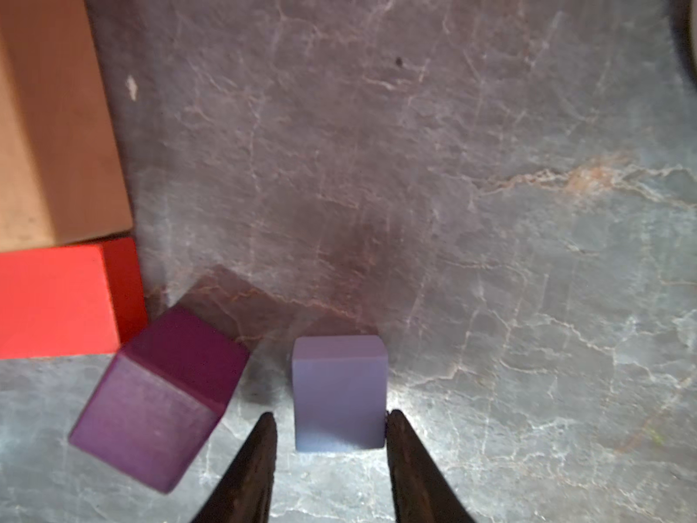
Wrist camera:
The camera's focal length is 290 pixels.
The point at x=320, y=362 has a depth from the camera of 8.7 centimeters.
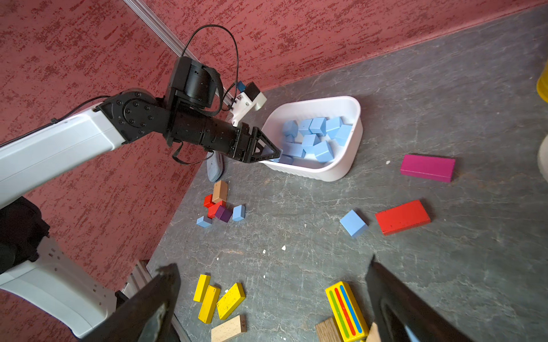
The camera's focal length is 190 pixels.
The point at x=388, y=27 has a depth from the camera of 43.2 centimeters.
